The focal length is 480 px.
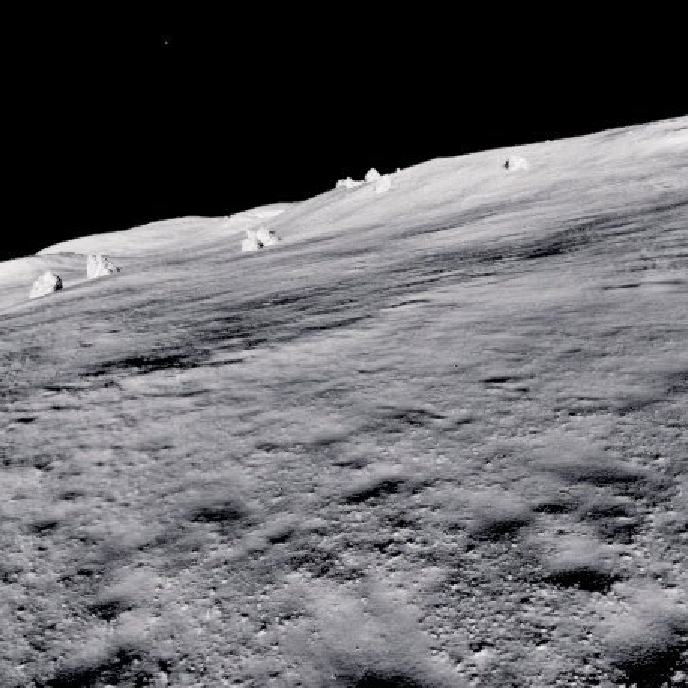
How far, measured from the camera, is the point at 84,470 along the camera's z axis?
10.9 m

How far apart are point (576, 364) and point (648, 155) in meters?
68.4

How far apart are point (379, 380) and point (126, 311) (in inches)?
1259

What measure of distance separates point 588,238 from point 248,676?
2804cm

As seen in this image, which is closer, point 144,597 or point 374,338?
point 144,597

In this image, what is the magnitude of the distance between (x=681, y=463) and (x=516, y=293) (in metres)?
11.9

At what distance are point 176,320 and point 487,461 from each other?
24.6 metres

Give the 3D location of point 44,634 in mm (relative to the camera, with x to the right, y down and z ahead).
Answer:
(-3763, 3610, 6393)

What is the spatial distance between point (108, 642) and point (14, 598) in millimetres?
2214

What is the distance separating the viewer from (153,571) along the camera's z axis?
7119 mm

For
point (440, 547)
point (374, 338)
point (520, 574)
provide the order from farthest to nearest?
point (374, 338) → point (440, 547) → point (520, 574)

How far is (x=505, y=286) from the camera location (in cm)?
1971

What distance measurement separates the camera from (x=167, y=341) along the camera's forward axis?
2318cm

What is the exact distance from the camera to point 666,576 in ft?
17.4

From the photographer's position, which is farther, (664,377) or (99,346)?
(99,346)

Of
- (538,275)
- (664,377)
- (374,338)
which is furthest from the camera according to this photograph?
(538,275)

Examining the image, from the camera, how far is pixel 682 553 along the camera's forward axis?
5539 mm

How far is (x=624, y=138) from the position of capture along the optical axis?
233ft

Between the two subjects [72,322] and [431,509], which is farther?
[72,322]

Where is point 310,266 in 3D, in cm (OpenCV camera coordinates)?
(-298, -696, 4194)

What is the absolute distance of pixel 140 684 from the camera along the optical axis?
17.8 feet

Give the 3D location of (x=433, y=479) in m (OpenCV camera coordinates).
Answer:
(1.41, 2.10, 7.82)

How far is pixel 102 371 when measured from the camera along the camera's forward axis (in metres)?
19.8
